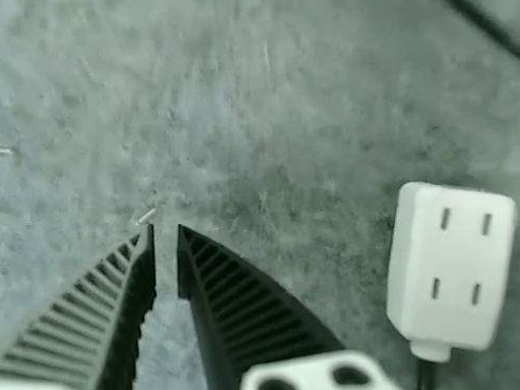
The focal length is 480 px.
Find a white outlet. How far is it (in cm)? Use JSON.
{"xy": [455, 267], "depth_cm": 13.2}
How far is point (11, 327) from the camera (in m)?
0.16
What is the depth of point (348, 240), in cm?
15.3
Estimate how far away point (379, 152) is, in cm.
15.5
